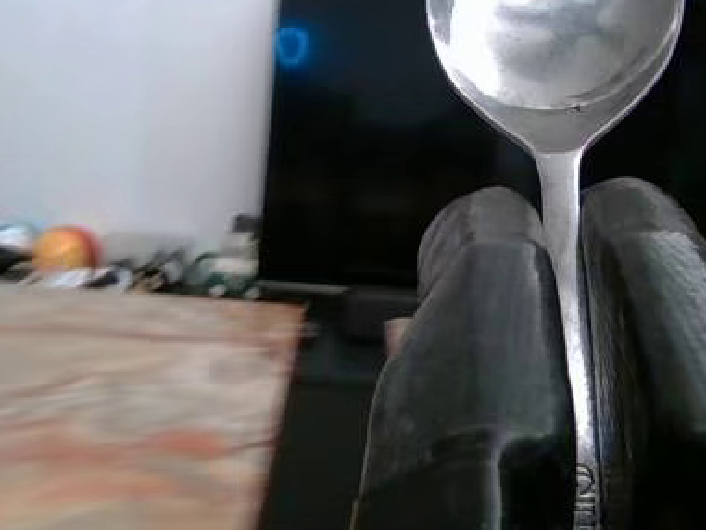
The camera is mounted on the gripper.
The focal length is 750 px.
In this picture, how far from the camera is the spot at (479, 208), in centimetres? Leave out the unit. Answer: 9.1
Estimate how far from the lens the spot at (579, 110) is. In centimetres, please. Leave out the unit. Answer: 10.6
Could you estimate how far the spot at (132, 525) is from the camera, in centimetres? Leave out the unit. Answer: 48.3
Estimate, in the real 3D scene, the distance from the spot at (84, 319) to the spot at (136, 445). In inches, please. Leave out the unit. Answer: 14.4
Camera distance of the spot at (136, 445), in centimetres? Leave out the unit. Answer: 58.3
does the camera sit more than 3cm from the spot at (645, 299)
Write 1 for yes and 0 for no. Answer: 1
